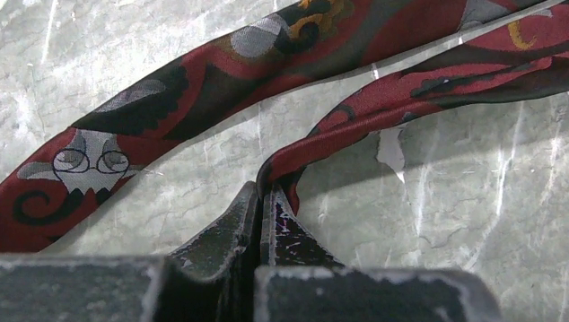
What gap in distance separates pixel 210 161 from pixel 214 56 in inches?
1.69

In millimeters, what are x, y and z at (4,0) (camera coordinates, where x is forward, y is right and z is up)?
(176, -132, 76)

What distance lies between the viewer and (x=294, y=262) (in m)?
0.076

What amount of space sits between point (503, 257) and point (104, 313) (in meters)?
0.151

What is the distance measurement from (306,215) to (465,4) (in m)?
0.105

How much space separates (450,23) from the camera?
154mm

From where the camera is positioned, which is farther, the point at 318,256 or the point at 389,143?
the point at 389,143

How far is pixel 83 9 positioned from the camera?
0.562ft

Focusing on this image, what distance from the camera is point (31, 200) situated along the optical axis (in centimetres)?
15.7

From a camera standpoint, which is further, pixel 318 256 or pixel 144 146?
pixel 144 146

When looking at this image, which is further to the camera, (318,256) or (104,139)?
(104,139)

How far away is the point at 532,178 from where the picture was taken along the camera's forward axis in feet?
0.481

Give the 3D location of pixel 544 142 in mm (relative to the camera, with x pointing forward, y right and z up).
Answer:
(147, 99, 7)

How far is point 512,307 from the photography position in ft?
0.473

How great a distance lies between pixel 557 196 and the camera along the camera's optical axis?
0.145m

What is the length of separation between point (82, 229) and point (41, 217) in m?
0.017

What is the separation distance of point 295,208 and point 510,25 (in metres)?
0.110

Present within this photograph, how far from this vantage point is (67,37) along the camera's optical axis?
0.561ft

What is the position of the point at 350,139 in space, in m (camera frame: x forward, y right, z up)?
(0.147, 0.025, 0.008)

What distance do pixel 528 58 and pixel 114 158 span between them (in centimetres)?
16.8

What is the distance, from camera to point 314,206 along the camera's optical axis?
15.4 centimetres
